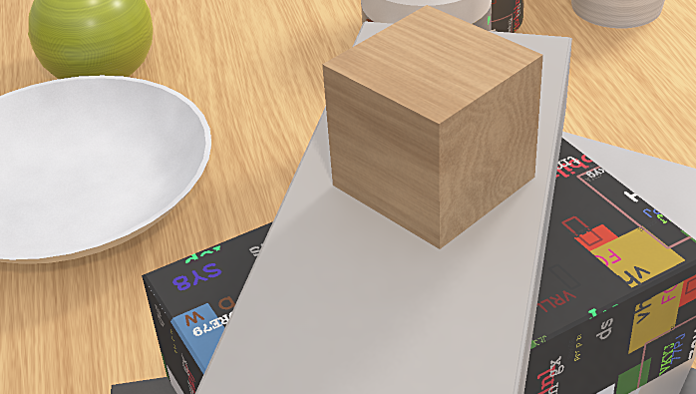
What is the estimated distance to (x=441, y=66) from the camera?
0.230 m

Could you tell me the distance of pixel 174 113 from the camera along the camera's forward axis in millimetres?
595

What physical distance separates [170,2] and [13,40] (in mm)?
108

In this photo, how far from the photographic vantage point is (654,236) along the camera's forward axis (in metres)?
0.272

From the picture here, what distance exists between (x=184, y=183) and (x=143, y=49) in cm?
12.6

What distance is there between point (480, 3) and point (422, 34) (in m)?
0.283

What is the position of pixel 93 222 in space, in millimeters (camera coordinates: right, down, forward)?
(-133, 13, 553)

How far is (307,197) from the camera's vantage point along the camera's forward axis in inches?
9.93

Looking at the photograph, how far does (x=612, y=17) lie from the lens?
2.212 ft

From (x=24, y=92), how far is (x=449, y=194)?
0.437 meters

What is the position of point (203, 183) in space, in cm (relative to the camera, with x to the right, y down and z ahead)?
(-7.9, -0.8, 58.0)

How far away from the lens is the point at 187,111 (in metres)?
0.587

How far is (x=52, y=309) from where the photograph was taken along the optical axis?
1.676ft

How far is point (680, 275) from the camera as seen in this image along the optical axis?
264 millimetres

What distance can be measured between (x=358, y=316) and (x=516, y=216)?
47 millimetres

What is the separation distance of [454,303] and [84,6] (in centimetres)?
44.9

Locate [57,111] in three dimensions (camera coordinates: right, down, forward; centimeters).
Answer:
(-16.8, -5.0, 61.2)

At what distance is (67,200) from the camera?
1.864ft
